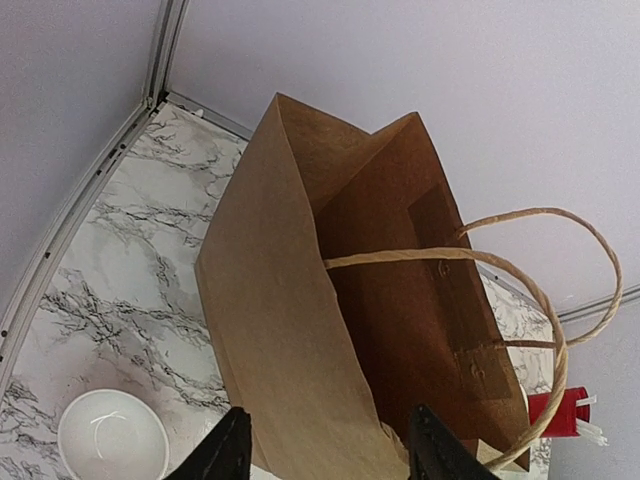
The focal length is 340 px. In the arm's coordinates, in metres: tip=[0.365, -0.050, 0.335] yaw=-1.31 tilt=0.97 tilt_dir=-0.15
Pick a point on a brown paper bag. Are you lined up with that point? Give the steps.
Brown paper bag: at (418, 322)
Where the gripper would land if it went straight down: (191, 393)
Error right in the picture ≈ 0.128 m
Error up in the picture ≈ 0.058 m
Picture right, in the arm's axes = (cos(yaw), sin(yaw)) = (cos(-1.31), sin(-1.31)) = (0.258, -0.966)
Picture up, in the arm's axes = (-sin(yaw), cos(yaw)) = (0.966, 0.258)
Move = error right × picture right + error up × picture up = 0.128 × (0.258, -0.966) + 0.058 × (0.966, 0.258) = (0.089, -0.109) m
Goal = tip + move = (0.365, -0.050) + (0.089, -0.109) = (0.454, -0.159) m
Length of the move = √(0.089² + (-0.109)²) = 0.141 m
Lined up (within 0.02 m)? 0.141 ≥ 0.02, so no
